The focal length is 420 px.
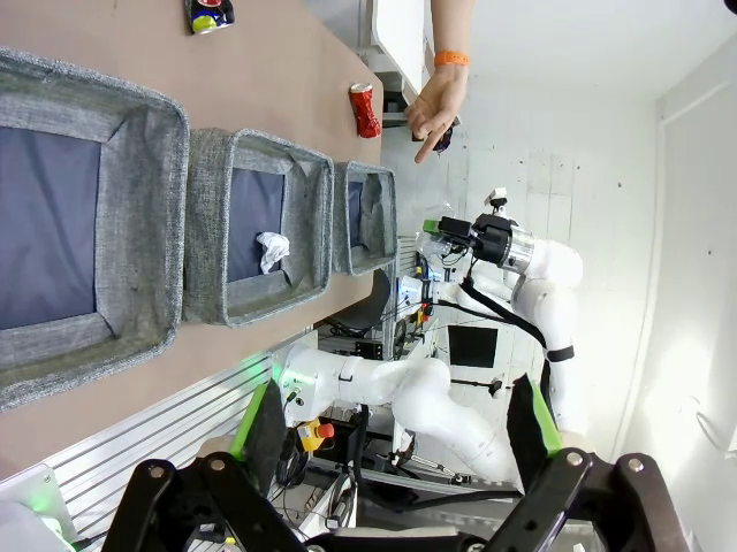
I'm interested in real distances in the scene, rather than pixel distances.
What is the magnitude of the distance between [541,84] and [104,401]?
3885 mm

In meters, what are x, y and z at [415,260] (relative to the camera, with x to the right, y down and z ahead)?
(0.244, -0.122, 2.426)

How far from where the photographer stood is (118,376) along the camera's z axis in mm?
370

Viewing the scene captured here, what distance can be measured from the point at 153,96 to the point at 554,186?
11.828 feet

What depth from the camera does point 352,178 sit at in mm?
910

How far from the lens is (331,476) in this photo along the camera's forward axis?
1285 millimetres

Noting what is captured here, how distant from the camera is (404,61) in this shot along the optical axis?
1288 mm

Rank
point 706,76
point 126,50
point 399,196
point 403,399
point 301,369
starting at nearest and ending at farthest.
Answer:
point 126,50 → point 403,399 → point 301,369 → point 706,76 → point 399,196

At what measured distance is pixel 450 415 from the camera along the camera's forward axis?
2.761ft

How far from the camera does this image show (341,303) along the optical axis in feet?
3.17

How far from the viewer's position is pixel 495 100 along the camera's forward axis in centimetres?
342.3

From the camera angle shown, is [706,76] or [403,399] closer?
[403,399]

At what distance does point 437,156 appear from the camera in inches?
146.05

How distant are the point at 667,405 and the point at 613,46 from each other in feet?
8.63

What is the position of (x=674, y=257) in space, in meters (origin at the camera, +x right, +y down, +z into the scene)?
(2.393, -0.194, 2.715)

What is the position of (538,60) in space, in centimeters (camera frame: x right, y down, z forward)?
(128.7, -172.6, 276.5)

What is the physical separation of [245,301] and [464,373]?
11.042 feet

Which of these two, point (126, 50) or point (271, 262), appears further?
point (271, 262)

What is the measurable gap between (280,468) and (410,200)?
3181 mm

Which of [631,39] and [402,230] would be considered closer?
[631,39]

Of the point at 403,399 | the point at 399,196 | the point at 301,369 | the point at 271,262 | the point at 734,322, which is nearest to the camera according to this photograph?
the point at 271,262

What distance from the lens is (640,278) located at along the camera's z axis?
317.8cm

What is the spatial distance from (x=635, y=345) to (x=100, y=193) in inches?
157.91
